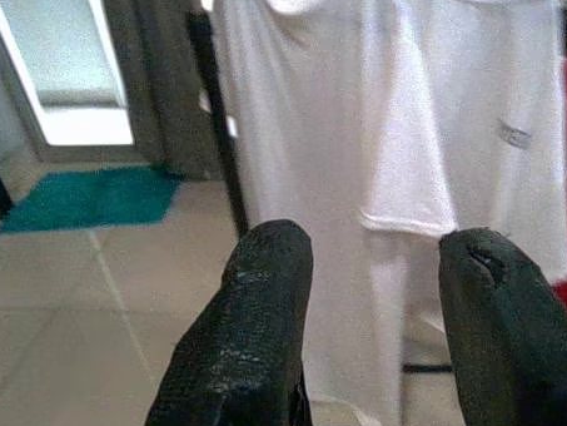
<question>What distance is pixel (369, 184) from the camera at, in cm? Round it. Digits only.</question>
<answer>52</answer>
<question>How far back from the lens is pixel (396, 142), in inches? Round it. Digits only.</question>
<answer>19</answer>
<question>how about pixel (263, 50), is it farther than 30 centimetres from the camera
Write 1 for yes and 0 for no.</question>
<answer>1</answer>
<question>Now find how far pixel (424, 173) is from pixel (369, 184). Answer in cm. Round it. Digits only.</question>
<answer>6</answer>
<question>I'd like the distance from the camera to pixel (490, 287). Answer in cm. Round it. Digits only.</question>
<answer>7</answer>
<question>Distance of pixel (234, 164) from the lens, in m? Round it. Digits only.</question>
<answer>0.70</answer>
